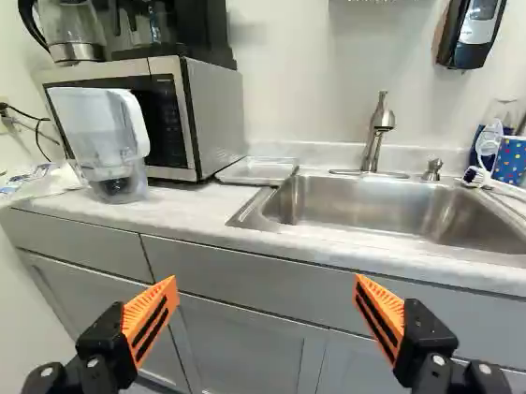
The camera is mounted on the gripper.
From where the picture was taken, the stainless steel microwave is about fifty-five centimetres away.
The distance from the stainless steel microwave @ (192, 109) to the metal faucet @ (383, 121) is forty-six centimetres.
